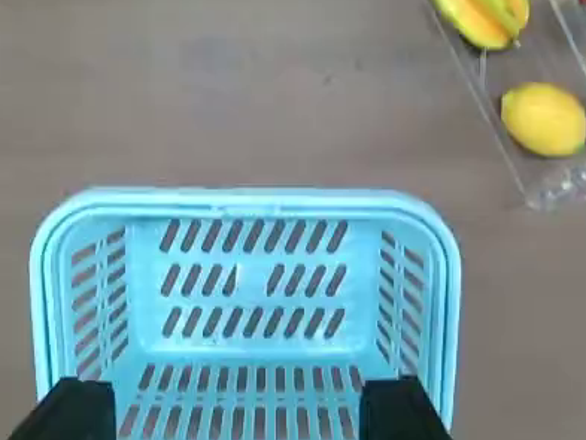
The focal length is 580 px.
Range to the small yellow fruit located at (543, 120)? Reply in plain English.
Answer:
The camera sees the small yellow fruit located at (543, 120) at a depth of 21.4 in.
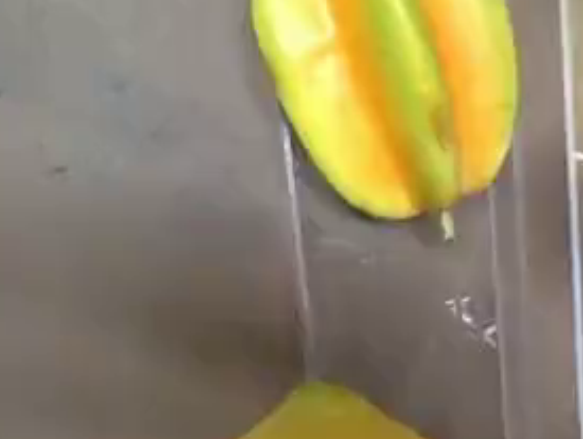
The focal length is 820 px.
Range to the larger yellow-orange ribbed fruit located at (384, 32)? Reply in plain English.
Answer:
The camera sees the larger yellow-orange ribbed fruit located at (384, 32) at a depth of 8.7 in.
